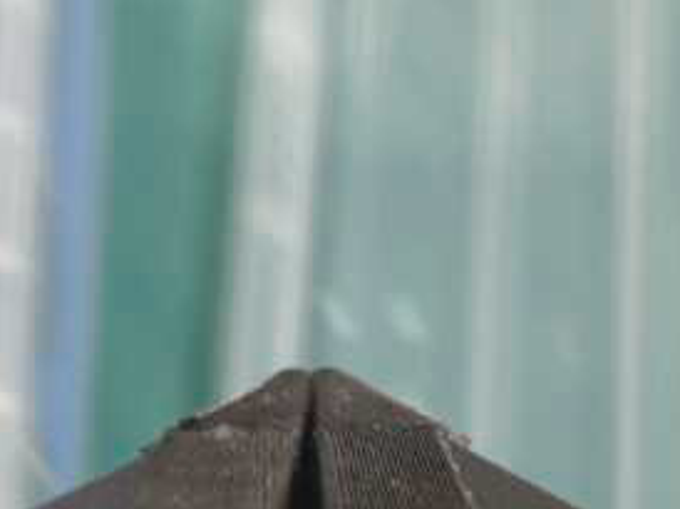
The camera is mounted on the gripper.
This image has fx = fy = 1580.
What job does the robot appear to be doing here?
Unclear; perhaps approaching the striped, pale green material.

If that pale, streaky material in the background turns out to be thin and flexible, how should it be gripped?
Gently, pinching just an edge.

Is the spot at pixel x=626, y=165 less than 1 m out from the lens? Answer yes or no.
yes

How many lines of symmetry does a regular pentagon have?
A regular pentagon has five lines of symmetry.

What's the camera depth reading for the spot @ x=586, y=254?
approximately 0.492 m

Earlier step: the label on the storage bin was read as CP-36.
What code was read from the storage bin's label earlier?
CP-36

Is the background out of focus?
Yes, everything behind the gripper looks blurry.

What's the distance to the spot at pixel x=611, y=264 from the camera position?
approximately 0.491 m

